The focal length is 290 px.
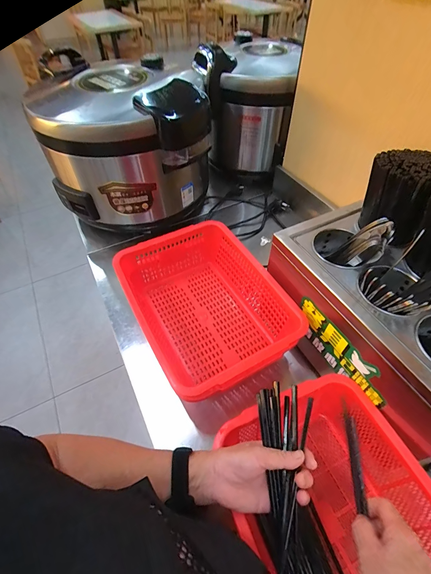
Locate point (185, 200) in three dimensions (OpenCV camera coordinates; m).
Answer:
(-0.085, -0.244, 0.817)

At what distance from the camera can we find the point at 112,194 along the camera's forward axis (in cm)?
73.2

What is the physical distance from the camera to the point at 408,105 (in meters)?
0.551

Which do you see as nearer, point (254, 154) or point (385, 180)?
point (385, 180)

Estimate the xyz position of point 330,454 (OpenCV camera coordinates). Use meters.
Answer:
(0.196, 0.286, 0.494)

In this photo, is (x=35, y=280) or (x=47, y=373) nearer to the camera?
(x=47, y=373)

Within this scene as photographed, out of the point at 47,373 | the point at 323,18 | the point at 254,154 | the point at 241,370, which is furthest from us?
the point at 47,373

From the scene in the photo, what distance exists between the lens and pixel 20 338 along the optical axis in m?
1.672

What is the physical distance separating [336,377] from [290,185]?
676 mm

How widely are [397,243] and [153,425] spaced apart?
0.617m

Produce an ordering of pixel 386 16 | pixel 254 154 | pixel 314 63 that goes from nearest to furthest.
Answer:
pixel 386 16, pixel 314 63, pixel 254 154

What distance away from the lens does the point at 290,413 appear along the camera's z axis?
408 millimetres

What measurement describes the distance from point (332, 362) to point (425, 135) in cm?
45.6

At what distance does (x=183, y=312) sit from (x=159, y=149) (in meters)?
0.390

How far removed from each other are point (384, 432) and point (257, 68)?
148.3 cm

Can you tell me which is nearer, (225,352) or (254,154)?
(225,352)

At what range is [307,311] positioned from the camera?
1.736 ft

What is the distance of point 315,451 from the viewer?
0.497 metres

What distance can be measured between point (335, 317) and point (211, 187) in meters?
0.749

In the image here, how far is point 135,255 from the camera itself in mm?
630

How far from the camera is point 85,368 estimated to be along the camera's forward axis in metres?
1.523

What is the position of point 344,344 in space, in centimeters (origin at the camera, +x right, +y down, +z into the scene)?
(21.2, 9.4, 47.4)

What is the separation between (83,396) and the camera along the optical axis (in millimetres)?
1382
